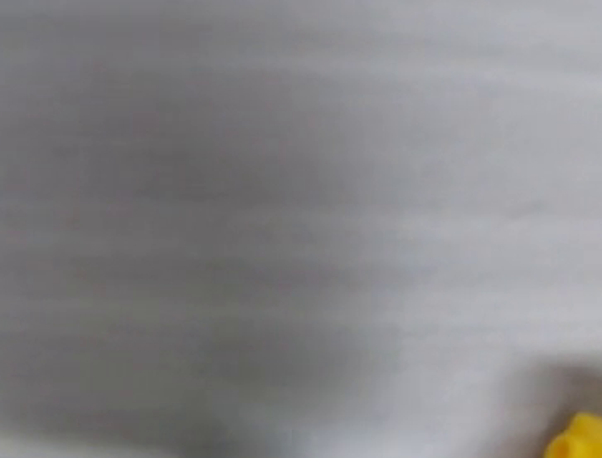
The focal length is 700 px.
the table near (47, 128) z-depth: 105 mm.
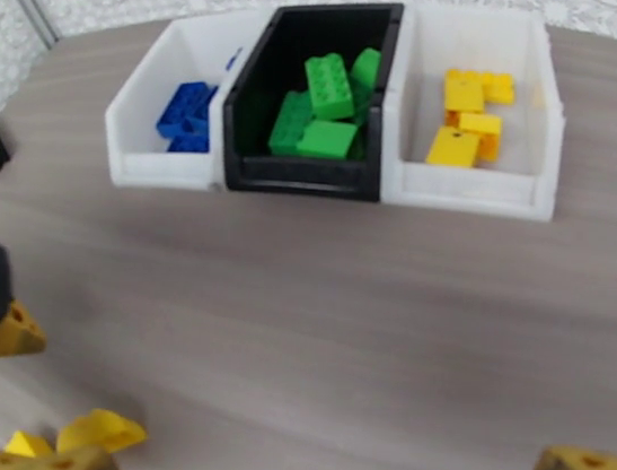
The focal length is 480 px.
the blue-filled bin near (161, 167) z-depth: 377 mm.
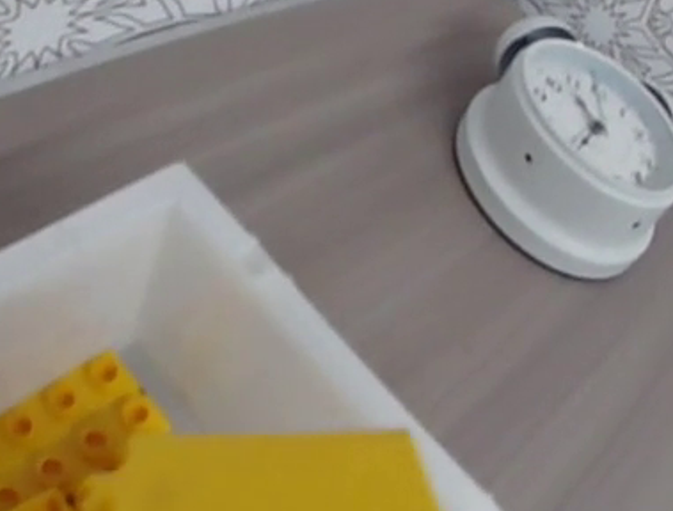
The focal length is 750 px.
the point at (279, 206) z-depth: 299 mm.
